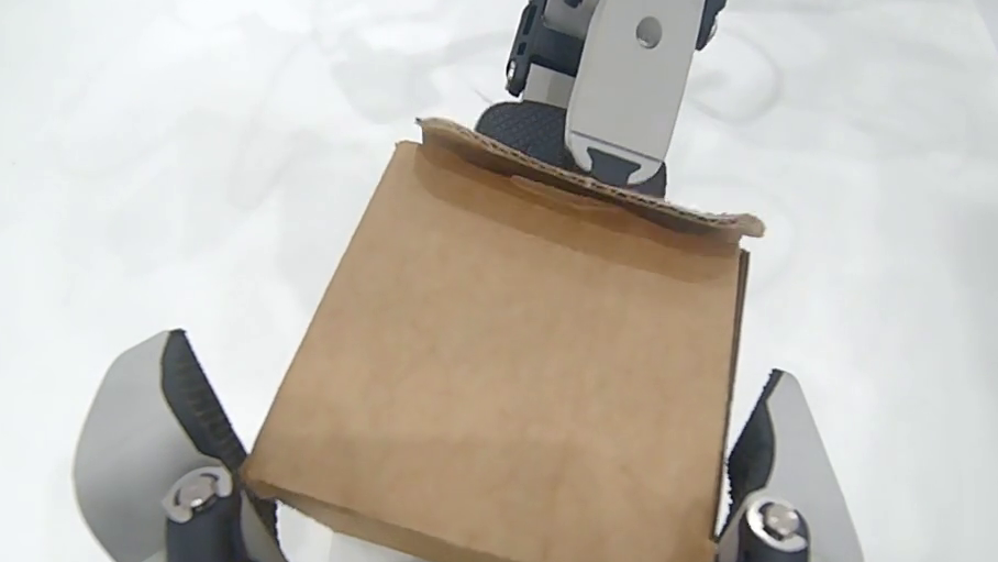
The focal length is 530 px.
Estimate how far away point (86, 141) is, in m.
0.205
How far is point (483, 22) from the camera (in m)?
0.257
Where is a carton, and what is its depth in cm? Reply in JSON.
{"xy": [530, 334], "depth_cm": 10.2}
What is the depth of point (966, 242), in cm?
23.6
